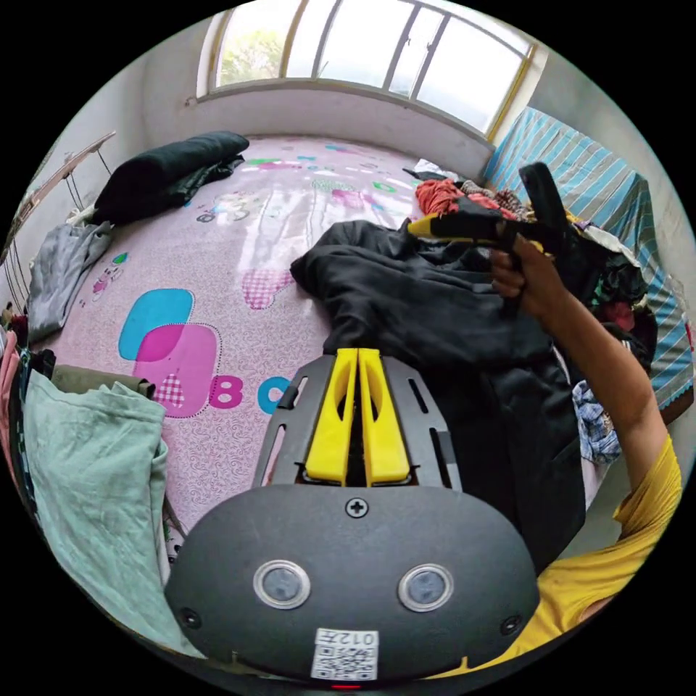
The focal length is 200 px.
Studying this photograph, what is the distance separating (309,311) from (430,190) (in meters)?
0.615

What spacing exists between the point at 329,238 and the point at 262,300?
0.145m

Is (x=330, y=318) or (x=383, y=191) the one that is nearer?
(x=330, y=318)

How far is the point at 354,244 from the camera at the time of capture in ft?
0.998

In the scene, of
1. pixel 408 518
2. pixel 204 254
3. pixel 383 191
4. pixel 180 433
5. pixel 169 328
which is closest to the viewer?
pixel 408 518

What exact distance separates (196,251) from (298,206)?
0.886ft

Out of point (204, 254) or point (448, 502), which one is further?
point (204, 254)

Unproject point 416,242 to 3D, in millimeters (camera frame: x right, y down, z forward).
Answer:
(148, -248, 406)

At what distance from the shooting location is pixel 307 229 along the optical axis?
0.386 metres

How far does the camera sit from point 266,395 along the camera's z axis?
223 millimetres

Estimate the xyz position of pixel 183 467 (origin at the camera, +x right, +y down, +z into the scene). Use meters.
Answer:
(-0.197, 0.134, 0.167)

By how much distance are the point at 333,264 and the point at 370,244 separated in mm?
121

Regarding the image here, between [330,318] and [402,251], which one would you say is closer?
[330,318]

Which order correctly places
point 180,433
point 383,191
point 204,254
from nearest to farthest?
point 180,433
point 204,254
point 383,191

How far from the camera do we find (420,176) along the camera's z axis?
0.809m

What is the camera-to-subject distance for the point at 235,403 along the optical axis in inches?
8.46

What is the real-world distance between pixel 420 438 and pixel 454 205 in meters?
0.713

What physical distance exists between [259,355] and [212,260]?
0.227 metres

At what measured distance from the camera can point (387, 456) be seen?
0.066m

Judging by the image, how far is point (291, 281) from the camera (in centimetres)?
30.7

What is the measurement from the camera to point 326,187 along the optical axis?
0.516 meters

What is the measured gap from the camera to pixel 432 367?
0.873 ft

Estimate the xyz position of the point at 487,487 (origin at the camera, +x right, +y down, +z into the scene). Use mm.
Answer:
(194, 191, 212)
